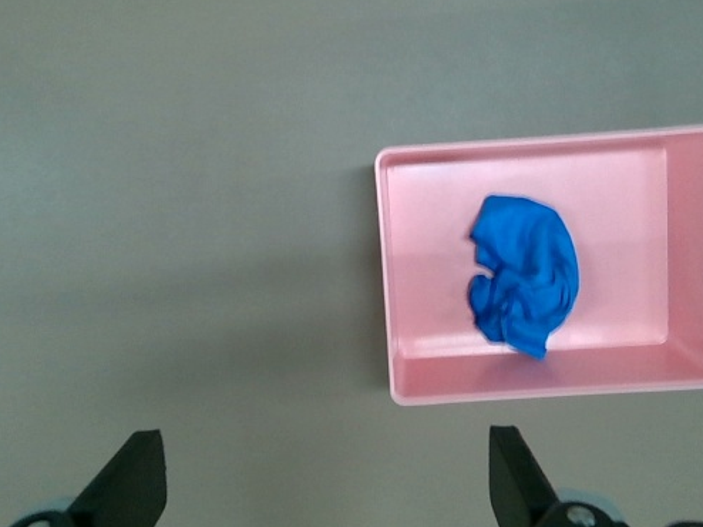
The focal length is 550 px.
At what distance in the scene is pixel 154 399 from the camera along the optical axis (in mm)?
655

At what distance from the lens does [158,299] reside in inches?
24.89

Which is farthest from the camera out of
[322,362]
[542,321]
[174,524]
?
[174,524]

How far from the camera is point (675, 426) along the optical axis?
62.2cm

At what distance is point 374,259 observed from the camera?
0.608 metres

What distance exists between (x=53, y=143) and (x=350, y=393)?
0.435m

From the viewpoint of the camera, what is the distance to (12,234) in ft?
2.065

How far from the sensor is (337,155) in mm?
590

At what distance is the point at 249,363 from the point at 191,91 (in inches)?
12.16

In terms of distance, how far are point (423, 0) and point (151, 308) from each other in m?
0.449

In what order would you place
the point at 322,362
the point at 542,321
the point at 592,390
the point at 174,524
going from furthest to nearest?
the point at 174,524 → the point at 322,362 → the point at 542,321 → the point at 592,390

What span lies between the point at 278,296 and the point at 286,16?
11.90 inches

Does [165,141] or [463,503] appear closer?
[165,141]

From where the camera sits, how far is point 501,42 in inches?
21.96

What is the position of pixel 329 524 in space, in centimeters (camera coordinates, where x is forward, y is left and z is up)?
(67.0, 2.6, -31.1)

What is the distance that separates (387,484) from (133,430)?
0.307 m

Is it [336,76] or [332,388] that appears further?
[332,388]

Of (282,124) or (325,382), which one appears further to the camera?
(325,382)

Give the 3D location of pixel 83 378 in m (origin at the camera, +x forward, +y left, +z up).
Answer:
(0.655, 0.314, -0.134)

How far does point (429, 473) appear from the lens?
0.650 metres

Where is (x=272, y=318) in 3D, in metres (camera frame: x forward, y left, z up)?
(0.628, 0.089, -0.061)

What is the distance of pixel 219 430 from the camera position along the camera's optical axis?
65.7cm

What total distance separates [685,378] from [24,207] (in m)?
0.722
